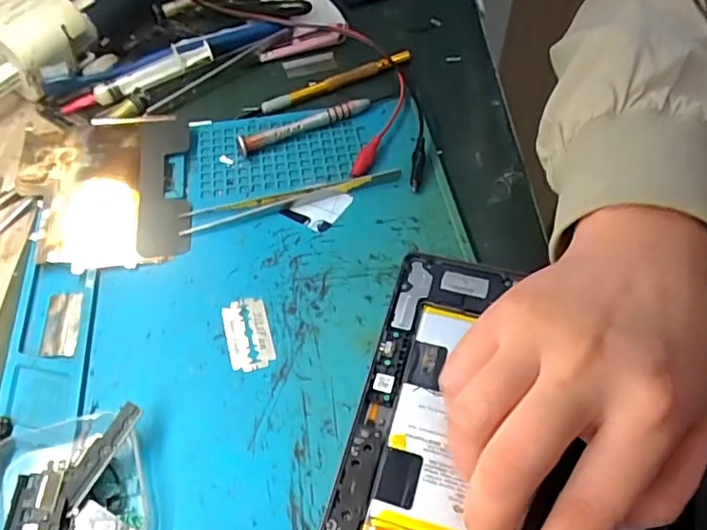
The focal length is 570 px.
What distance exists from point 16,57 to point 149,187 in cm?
14.0

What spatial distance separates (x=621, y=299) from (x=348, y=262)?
14.0cm

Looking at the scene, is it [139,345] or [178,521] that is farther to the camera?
[139,345]

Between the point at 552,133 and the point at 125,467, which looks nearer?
the point at 125,467

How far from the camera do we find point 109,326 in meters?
0.289

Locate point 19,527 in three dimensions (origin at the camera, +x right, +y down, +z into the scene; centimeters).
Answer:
(-13.7, 10.8, 22.1)

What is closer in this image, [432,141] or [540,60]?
[432,141]

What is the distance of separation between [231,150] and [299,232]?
0.084 m

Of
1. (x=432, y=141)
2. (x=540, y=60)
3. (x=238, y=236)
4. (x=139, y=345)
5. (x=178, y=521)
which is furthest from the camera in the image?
(x=540, y=60)

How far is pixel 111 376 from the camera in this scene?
0.275 metres

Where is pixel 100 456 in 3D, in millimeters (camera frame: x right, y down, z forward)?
(-109, 82, 235)

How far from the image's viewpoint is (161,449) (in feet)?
0.833

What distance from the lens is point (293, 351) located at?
0.927ft

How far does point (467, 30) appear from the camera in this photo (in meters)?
0.448

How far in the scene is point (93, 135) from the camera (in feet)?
1.178

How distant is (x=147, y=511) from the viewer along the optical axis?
235 millimetres

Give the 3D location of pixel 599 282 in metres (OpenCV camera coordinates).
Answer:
(0.097, 0.007, 0.232)

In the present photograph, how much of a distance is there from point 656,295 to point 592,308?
2.7 centimetres

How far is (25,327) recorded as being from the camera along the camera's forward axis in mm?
290

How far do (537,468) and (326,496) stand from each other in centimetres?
9.4

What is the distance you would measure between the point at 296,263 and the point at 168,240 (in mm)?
76

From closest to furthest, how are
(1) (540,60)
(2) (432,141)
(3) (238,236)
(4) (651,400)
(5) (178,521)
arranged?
1. (4) (651,400)
2. (5) (178,521)
3. (3) (238,236)
4. (2) (432,141)
5. (1) (540,60)

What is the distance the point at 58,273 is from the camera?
0.308 meters
